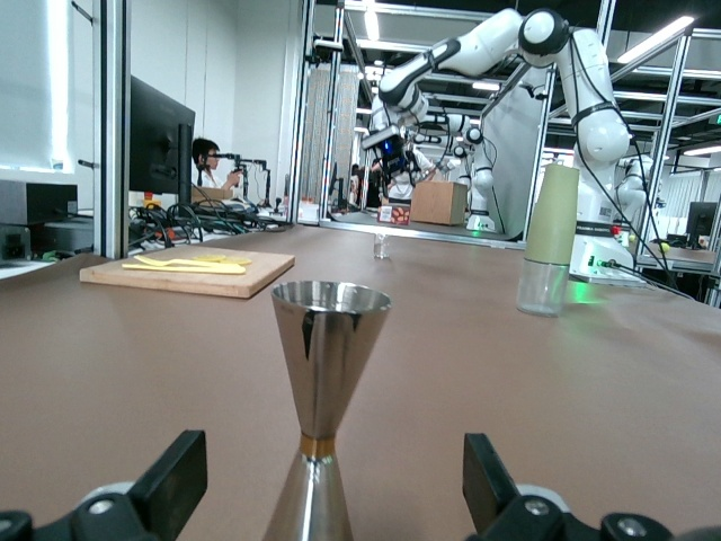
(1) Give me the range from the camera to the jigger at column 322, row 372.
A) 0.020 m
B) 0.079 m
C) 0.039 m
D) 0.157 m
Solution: D)
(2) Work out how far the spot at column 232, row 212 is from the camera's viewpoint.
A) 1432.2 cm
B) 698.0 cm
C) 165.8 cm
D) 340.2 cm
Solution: C)
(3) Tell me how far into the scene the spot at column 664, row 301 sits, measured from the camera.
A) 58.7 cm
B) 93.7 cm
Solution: B)
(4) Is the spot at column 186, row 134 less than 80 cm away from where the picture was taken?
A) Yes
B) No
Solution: B)
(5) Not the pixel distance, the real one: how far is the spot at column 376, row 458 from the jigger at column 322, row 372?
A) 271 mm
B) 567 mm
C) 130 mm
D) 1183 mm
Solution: C)
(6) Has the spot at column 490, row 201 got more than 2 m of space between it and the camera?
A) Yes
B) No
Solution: A)
